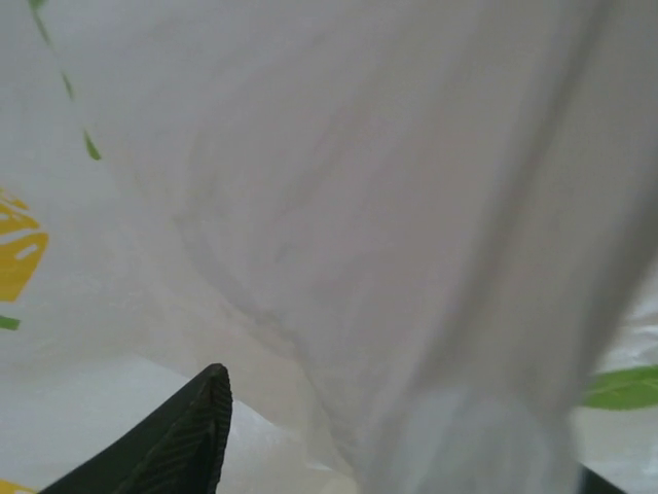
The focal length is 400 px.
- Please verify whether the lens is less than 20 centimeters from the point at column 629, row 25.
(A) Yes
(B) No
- (B)
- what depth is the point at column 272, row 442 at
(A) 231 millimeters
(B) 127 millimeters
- (A)
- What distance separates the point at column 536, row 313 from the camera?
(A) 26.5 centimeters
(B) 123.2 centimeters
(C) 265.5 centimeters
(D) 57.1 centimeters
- (A)
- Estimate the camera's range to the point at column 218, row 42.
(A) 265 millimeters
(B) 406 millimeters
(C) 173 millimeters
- (A)
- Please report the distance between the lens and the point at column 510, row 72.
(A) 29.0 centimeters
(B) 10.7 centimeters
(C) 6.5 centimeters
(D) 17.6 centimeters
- (A)
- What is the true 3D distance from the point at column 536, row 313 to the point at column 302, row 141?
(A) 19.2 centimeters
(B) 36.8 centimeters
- (A)
